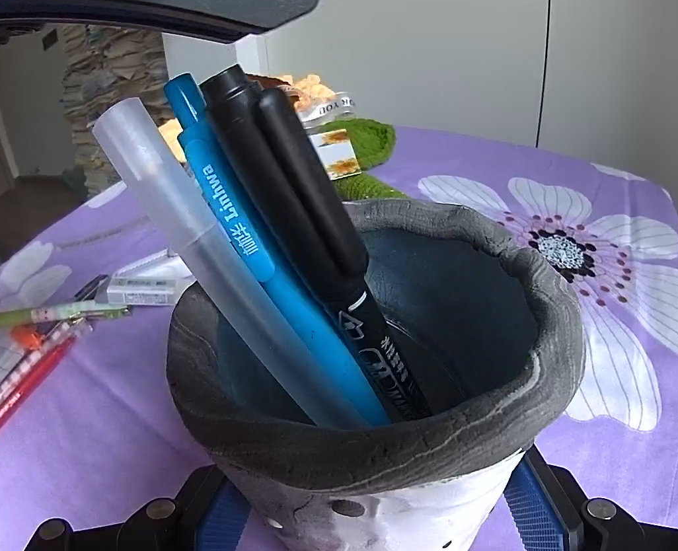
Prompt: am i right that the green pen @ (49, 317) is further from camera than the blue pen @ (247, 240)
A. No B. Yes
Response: B. Yes

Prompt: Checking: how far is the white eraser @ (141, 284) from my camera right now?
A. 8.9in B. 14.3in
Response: A. 8.9in

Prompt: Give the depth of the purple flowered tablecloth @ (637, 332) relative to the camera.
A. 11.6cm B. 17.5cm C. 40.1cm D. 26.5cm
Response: B. 17.5cm

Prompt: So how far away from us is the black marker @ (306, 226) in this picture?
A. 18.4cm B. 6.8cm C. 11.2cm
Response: B. 6.8cm

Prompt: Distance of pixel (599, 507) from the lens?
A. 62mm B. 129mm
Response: A. 62mm

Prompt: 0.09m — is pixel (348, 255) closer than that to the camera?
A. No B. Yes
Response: B. Yes

